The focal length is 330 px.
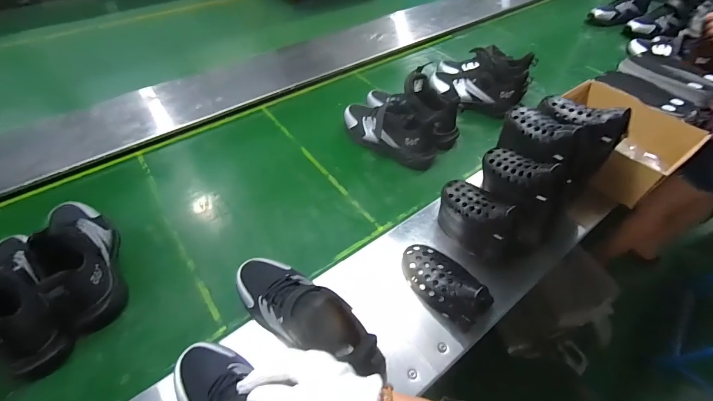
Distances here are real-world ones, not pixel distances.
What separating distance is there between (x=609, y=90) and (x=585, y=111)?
1.021ft

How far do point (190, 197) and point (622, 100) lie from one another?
1008mm

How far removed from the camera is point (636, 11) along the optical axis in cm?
129.8

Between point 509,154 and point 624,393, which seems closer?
point 509,154

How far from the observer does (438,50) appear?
3.860ft

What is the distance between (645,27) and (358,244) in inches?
55.44

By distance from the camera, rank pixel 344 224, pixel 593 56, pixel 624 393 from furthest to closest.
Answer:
pixel 593 56, pixel 624 393, pixel 344 224

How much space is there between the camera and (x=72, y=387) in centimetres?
47.7

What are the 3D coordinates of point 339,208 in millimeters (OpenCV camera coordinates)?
(-36, 17, 709)

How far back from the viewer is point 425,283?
1.789 feet

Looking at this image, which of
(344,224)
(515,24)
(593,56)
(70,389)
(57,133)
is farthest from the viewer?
(515,24)

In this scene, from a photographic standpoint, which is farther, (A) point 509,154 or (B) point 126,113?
(B) point 126,113

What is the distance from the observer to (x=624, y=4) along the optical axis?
1.320m

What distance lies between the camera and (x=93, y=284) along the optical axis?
515 mm

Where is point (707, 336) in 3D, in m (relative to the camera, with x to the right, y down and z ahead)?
(1.176, 0.456, 1.122)

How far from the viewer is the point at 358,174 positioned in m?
0.772

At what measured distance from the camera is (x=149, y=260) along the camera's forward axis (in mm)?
618

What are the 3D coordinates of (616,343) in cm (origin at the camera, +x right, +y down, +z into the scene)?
(90.3, 49.6, 116.3)

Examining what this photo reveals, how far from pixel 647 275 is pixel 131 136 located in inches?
74.64

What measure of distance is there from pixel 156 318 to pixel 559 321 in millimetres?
1000

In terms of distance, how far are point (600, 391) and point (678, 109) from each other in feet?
2.833

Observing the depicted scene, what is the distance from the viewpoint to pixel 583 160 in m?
0.576

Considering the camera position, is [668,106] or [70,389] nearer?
[70,389]
